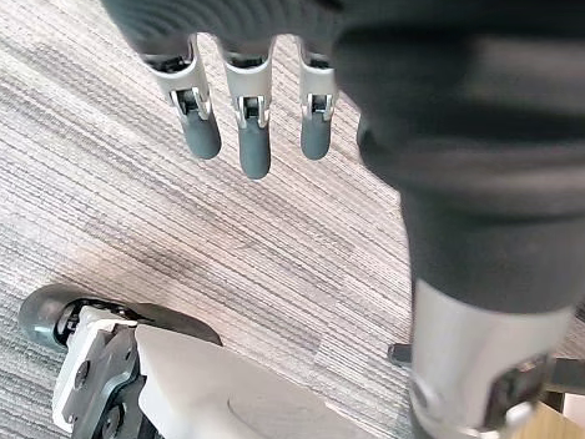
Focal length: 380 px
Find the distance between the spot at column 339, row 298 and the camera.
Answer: 50.2 centimetres or so.
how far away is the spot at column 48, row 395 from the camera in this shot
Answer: The camera is 35.8 centimetres from the spot at column 48, row 395.
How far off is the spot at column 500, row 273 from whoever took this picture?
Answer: About 5.6 centimetres.
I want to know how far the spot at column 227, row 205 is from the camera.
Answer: 46.2 centimetres from the camera.
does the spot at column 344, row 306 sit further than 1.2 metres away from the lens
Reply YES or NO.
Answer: NO
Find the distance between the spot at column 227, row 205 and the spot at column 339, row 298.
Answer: approx 19.3 centimetres
